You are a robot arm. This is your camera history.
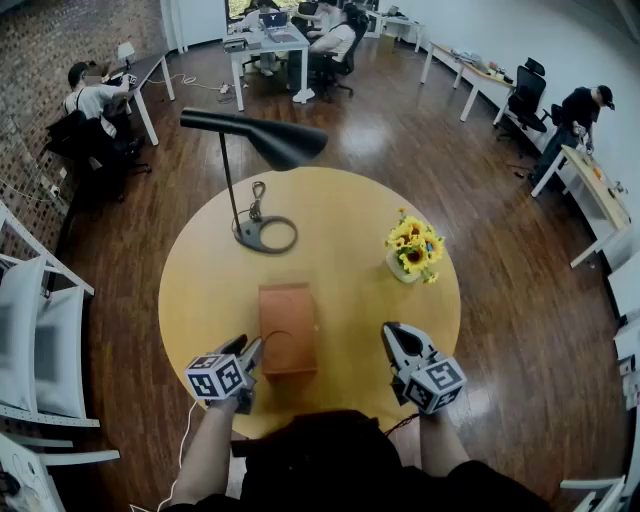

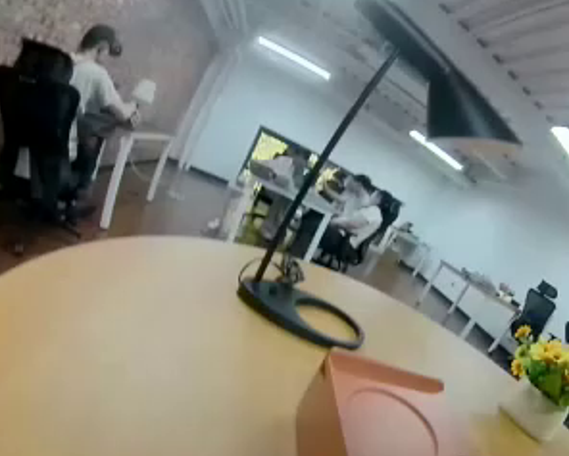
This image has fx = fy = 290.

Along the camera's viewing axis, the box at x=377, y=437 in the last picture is 15.0 centimetres out.
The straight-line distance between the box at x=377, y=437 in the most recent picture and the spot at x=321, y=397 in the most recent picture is 5.2 centimetres.
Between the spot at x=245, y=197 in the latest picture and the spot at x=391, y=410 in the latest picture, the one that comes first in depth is the spot at x=391, y=410 in the latest picture.
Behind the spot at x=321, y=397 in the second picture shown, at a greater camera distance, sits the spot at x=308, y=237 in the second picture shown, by 238.1 centimetres.
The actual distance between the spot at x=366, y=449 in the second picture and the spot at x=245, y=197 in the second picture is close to 224.6 centimetres.
